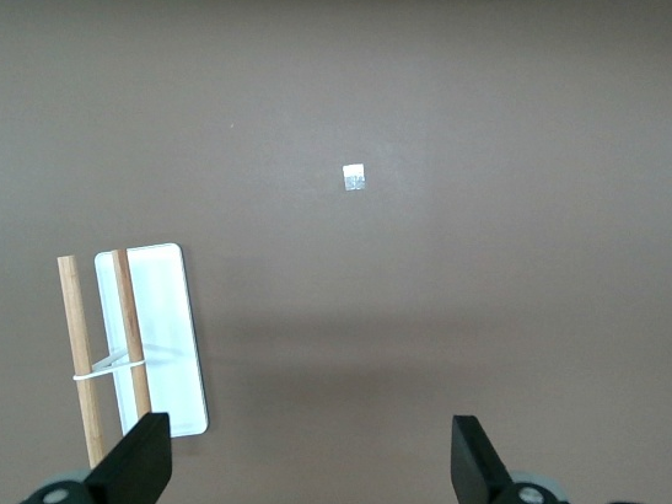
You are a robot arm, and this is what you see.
What's the as-the-crow-flies distance from the tray at (173, 349) to the spot at (640, 241)?
(A) 34.9 centimetres
(B) 59.5 centimetres
Answer: (B)
Estimate the distance from the camera to the spot at (390, 353).
(A) 39.0 centimetres
(B) 25.6 centimetres
(C) 59.6 centimetres
(D) 90.9 centimetres
Answer: (C)
Estimate the distance from the camera to the spot at (246, 482).
(A) 129.4 centimetres
(B) 61.1 centimetres
Answer: (B)
What is the distance between the camera and the spot at (136, 456)?
(A) 8.1 centimetres
(B) 20.0 centimetres
(C) 12.7 centimetres
(D) 31.5 centimetres
Answer: (C)
I want to know how far the tray at (173, 349) is from the camera.
(A) 59.6 centimetres
(B) 30.2 centimetres
(C) 7.8 centimetres
(D) 15.3 centimetres
Answer: (A)
What's the z-distance of the spot at (355, 321) from the camera?
(A) 88.4 centimetres
(B) 59.4 centimetres
(C) 39.9 centimetres
Answer: (B)
What distance is the spot at (640, 241) from the camera at?
(A) 58.0 centimetres
(B) 83.8 centimetres
Answer: (A)
